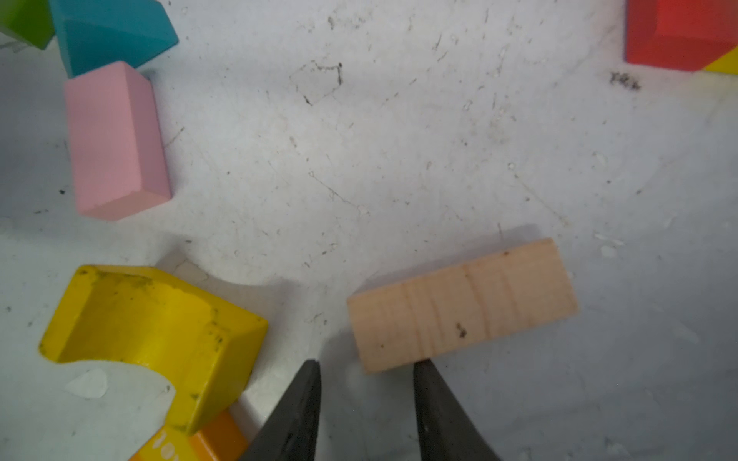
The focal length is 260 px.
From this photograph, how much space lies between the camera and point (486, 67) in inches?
4.68

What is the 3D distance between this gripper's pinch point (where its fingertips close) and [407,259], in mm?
43

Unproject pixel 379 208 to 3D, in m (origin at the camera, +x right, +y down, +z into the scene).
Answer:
(0.006, -0.006, 0.111)

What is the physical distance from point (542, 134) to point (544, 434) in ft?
0.358

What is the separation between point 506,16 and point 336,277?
138mm

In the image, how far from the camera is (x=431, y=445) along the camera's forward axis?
7.7cm

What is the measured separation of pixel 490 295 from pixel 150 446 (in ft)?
0.408

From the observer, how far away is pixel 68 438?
10.4cm

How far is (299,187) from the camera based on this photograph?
115mm

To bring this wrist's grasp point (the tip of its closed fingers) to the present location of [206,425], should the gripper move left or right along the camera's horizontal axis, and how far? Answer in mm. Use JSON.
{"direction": "left", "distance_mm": 54}

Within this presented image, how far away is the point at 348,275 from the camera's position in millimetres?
108

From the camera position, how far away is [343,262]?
0.108 metres

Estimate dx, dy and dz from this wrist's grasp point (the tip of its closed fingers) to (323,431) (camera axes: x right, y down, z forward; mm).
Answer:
(-14, 24, 4)

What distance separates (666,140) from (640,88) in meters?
0.023

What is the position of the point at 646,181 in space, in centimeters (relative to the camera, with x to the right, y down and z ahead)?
(11.5, -1.6, 10.6)

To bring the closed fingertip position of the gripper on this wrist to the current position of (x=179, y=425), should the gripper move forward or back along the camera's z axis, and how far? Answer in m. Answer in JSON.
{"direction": "back", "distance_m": 0.021}

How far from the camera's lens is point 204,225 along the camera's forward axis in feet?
0.379

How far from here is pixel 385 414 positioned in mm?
98

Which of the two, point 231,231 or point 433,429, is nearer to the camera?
point 433,429

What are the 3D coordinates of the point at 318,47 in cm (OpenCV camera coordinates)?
(-2.2, -8.0, 12.7)

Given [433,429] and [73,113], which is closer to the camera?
[433,429]

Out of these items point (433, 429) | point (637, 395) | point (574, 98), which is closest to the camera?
point (433, 429)

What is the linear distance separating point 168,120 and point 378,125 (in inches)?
4.01

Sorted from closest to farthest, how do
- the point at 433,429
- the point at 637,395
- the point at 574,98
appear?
the point at 433,429, the point at 637,395, the point at 574,98

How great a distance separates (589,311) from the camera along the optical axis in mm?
99

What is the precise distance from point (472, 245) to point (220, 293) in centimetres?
10.7
